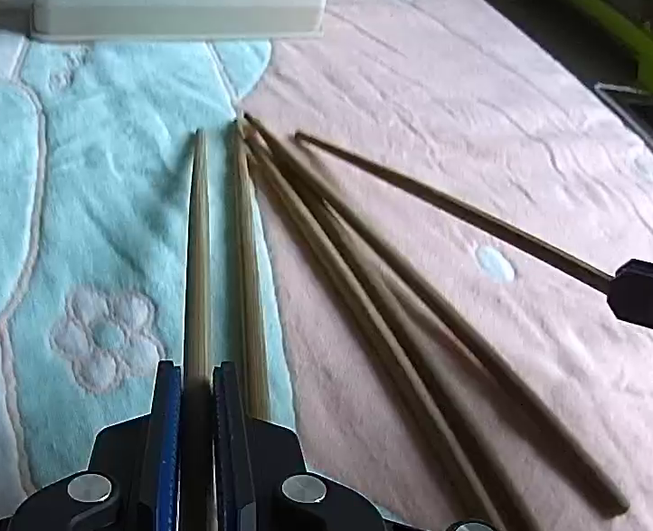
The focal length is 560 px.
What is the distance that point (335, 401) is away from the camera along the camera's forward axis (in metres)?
0.184

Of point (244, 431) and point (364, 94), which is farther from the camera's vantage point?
point (364, 94)

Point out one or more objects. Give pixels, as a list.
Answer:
- wooden chopstick (197, 251)

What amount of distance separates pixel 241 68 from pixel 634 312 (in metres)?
0.243

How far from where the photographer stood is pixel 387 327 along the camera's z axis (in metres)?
0.206

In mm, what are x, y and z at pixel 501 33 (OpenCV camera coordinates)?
(179, -217, 492)

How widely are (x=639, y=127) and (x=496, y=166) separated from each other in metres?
0.323

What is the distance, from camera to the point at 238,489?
0.081 metres

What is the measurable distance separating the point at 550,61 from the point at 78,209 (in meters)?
0.465

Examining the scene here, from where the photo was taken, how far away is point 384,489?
0.168 metres

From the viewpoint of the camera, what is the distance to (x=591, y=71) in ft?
1.911

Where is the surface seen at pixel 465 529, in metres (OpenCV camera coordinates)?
(0.022, 0.039, 0.075)

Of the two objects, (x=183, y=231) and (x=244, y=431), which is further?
(x=183, y=231)

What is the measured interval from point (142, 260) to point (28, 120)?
101mm

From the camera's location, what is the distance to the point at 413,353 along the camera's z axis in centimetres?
20.3

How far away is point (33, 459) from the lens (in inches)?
5.42

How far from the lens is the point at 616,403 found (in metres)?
0.222

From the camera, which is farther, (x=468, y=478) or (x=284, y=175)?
(x=284, y=175)
